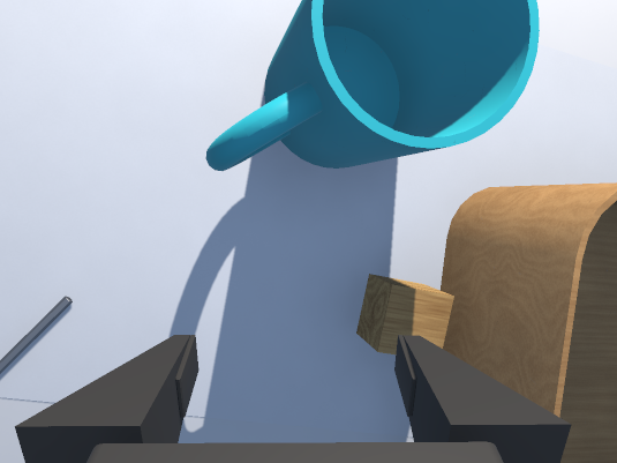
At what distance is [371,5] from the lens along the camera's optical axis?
0.20 meters

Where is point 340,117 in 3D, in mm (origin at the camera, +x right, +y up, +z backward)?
(9, 33, -141)

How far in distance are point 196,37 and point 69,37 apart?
53mm

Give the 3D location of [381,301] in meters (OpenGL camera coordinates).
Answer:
(0.033, -0.032, -0.220)

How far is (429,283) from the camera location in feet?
0.82

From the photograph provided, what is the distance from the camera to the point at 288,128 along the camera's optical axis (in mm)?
144

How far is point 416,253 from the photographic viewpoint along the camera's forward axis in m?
0.25

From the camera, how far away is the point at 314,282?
0.776 feet

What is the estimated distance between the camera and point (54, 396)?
21.5cm

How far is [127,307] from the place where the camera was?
21.9 centimetres

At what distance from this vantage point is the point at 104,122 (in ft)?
0.69

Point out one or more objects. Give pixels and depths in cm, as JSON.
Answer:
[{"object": "cube", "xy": [403, 313], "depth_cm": 21.4}, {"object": "mug", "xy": [392, 62], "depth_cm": 23.2}]
